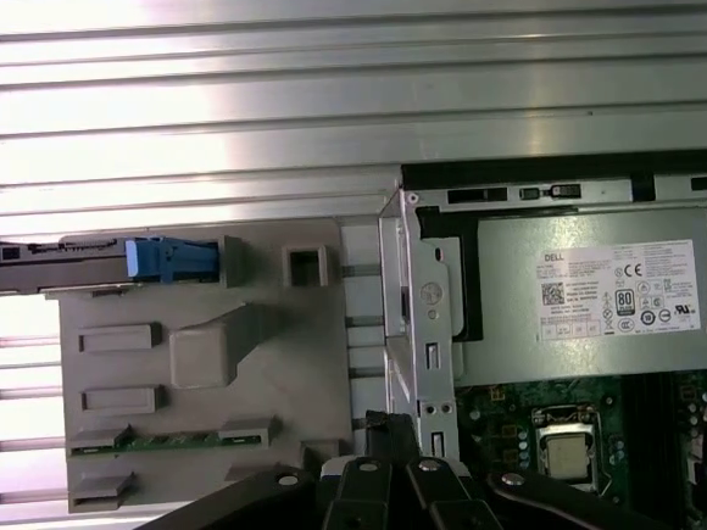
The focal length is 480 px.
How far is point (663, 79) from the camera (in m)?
0.391
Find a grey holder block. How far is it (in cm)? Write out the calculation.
Position in the image: (107, 401)
Opposite edges: (82, 403), (163, 399)
Apparent span = √((163 − 82)² + (403 − 399)²) = 81 px
Actual span ≈ 6.0 cm
Distance from the camera = focal length × actual span ÷ apparent span = 480 × 6.0 ÷ 81 = 35.6 cm
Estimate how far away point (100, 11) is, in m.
0.379
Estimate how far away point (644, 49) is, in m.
0.391
